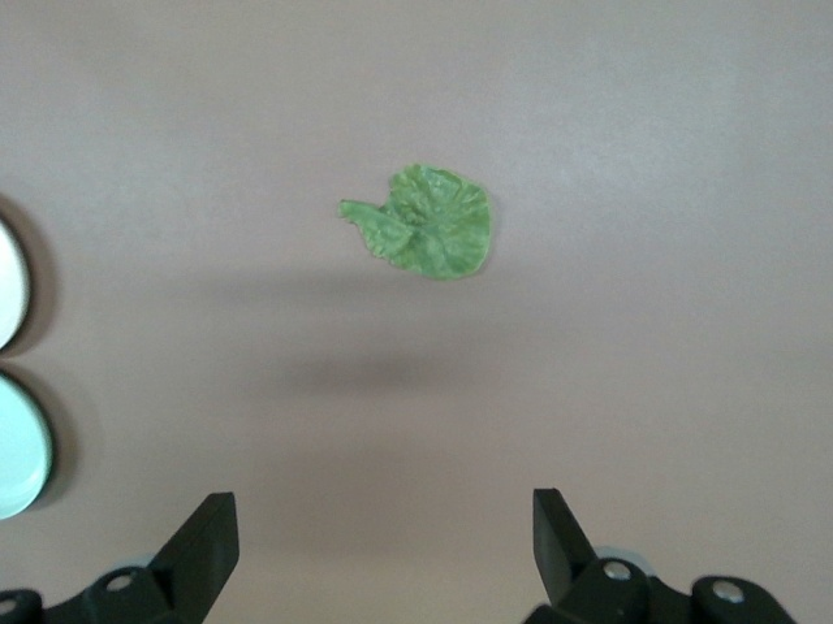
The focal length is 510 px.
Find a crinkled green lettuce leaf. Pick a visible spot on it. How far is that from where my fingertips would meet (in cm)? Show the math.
Where the fingertips would meet: at (386, 497), depth ~ 16.4 cm
Crinkled green lettuce leaf: at (430, 230), depth ~ 48.4 cm
Ahead = object depth - fingertip depth = 48.4 - 16.4 = 32.0 cm
Right of the fingertips ~ 2.1 cm
Down from the fingertips ~ -14.0 cm
Total distance = sqrt(ahead**2 + right**2 + down**2) = sqrt(32.0**2 + 2.1**2 + (-14.0)**2) = 35.0 cm
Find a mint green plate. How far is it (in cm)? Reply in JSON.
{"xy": [24, 432], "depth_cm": 58.5}
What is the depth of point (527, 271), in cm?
48.0
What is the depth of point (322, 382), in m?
0.534
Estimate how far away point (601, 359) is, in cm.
48.6
